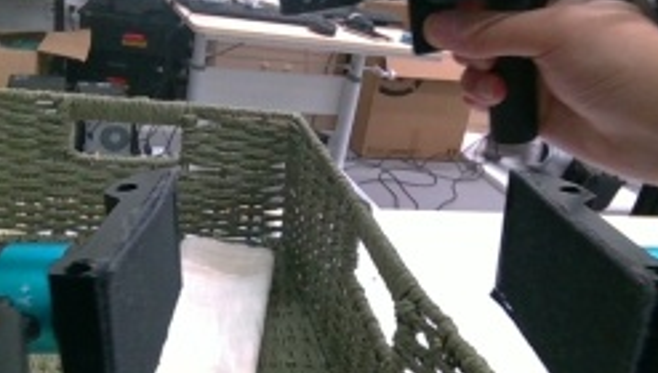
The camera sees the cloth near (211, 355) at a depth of 13.0 inches.
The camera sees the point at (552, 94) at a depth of 11.5 inches.
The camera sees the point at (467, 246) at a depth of 22.7 inches.
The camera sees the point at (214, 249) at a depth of 16.2 inches.
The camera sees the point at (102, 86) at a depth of 72.0 inches.
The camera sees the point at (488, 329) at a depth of 17.7 inches.
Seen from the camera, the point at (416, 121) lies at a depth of 104.4 inches.
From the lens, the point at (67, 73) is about 102.0 inches away.
